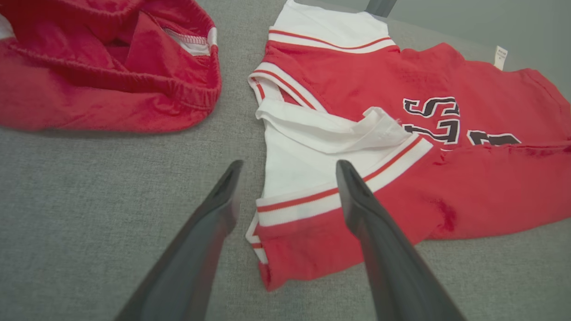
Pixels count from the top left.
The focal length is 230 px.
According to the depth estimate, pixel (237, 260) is fifteen centimetres from the camera.
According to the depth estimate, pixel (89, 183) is fifteen centimetres from the camera.
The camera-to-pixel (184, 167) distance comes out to sixteen centimetres.
